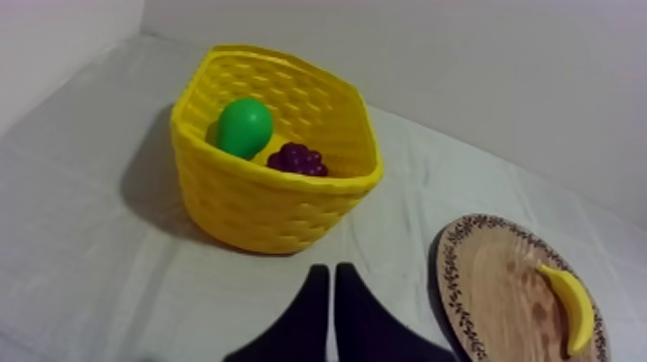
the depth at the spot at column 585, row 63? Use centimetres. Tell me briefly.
About 57.8 centimetres.
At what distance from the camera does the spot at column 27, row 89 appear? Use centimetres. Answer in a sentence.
I'd say 34.3 centimetres.
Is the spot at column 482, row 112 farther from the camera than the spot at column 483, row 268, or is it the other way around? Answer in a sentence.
That would be the spot at column 482, row 112.
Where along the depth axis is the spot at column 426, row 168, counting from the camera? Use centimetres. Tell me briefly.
Roughly 55.3 centimetres from the viewpoint.
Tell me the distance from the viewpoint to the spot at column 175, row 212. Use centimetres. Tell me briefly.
Somewhere near 33.5 centimetres.
